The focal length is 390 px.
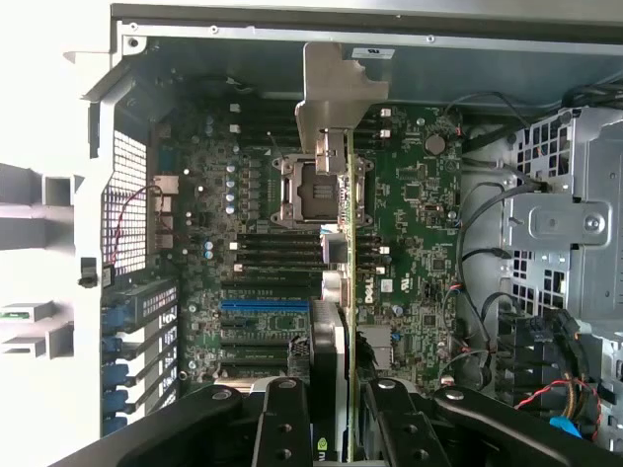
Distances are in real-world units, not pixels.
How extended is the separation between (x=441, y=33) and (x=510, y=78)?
107 mm

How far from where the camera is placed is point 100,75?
0.244m

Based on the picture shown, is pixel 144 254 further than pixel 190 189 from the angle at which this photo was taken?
No

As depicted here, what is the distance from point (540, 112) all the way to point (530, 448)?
40.6 centimetres

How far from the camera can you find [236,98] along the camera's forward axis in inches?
15.10

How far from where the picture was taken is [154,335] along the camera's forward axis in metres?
0.330

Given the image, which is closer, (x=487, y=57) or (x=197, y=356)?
(x=487, y=57)

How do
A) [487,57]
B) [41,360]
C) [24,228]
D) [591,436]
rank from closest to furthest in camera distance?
[487,57] → [591,436] → [24,228] → [41,360]

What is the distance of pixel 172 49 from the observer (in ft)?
0.905

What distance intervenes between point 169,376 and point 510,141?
0.426 m

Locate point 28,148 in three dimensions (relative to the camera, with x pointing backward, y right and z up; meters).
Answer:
(-0.406, -0.298, 0.089)

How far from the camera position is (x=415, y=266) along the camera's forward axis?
0.401 meters

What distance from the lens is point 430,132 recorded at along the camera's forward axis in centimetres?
39.9

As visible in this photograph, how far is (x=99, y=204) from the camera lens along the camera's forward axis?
0.243 m

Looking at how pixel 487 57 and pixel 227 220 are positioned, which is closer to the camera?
pixel 487 57

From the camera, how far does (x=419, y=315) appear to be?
402mm

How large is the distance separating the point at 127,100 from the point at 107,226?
9.0cm

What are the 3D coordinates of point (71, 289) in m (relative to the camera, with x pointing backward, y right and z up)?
(-0.406, -0.253, -0.059)

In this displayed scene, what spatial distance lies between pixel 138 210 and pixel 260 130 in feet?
0.459

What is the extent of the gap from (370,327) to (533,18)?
0.952 feet

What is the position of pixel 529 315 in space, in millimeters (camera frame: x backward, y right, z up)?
(-381, 217, -81)

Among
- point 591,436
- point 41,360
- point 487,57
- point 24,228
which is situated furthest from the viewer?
point 41,360

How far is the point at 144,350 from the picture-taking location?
0.305 m
